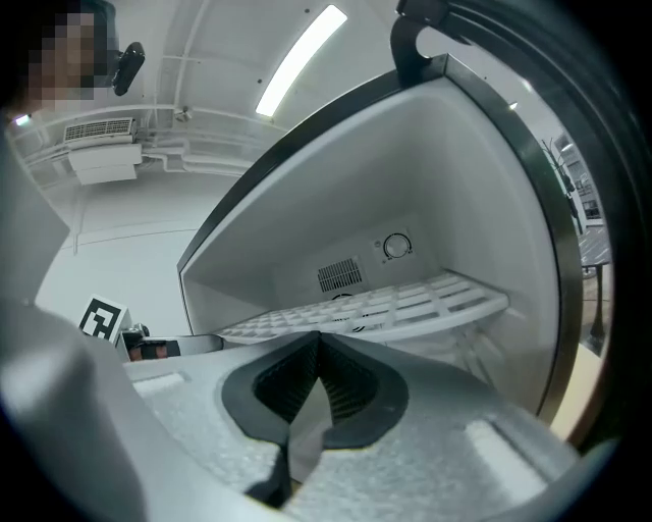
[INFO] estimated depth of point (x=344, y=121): 66 millimetres
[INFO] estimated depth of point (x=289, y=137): 81 millimetres
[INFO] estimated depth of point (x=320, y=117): 71 millimetres
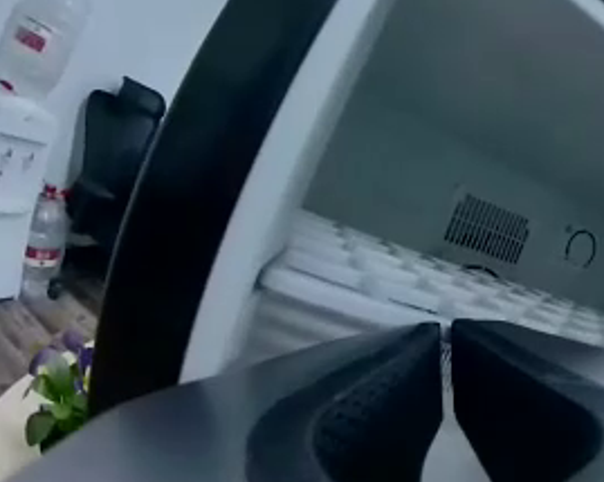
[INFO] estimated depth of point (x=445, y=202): 278 millimetres
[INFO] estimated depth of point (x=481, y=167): 264 millimetres
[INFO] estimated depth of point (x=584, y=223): 276 millimetres
